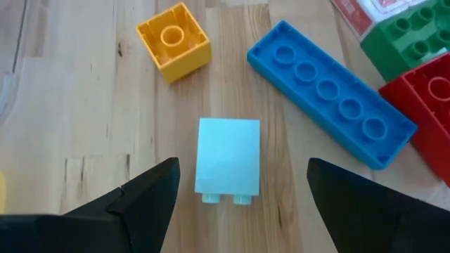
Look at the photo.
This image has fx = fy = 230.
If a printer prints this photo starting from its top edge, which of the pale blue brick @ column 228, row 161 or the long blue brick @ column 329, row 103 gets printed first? the long blue brick
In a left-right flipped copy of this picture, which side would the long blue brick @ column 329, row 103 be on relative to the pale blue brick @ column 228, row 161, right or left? left
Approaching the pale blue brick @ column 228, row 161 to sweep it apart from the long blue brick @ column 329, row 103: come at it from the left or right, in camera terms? right
